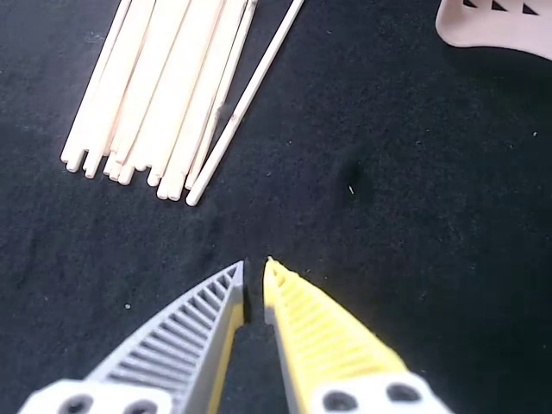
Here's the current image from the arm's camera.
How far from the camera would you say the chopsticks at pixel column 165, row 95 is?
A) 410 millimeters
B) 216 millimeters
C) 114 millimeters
B
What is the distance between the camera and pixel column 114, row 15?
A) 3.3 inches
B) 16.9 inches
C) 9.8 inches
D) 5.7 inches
C
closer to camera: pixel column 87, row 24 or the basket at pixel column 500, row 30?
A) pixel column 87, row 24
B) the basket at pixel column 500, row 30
B
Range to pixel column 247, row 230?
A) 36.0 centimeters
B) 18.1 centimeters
B
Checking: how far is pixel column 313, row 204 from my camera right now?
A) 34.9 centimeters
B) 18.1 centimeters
B
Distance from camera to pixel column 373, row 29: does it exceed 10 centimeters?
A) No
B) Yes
B
